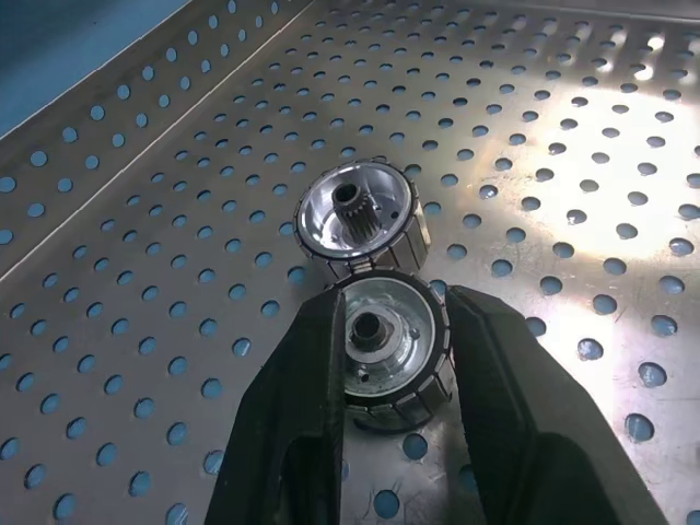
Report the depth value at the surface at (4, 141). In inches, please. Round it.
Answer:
7 inches
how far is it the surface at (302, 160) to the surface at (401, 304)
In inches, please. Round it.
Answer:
4 inches
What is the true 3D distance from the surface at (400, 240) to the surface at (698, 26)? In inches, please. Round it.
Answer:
7 inches
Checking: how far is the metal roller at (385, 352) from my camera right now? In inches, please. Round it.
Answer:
4 inches
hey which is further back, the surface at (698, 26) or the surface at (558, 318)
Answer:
the surface at (698, 26)
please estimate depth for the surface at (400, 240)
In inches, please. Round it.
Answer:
5 inches
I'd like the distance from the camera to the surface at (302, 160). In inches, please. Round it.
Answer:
7 inches
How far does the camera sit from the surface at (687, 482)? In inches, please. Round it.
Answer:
4 inches
